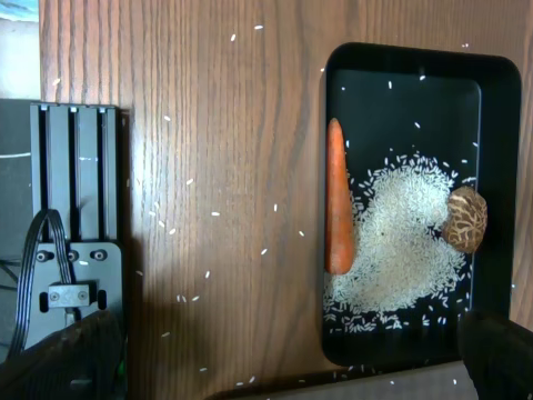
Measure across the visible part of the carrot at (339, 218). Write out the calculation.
Physical span ≈ 12.7 cm
Edges: (339, 273), (341, 128)
Apparent span = sqrt((341 - 339)^2 + (273 - 128)^2) = 145 px
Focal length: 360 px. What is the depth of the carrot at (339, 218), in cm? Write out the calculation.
Depth = focal length * physical span / apparent span = 360 * 12.7 / 145 = 31.5 cm
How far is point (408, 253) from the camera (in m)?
0.351
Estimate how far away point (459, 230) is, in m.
0.338
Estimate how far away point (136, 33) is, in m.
0.288
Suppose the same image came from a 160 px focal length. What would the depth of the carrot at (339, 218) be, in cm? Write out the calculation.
Depth = focal length * physical span / apparent span = 160 * 12.7 / 145 = 14.0 cm
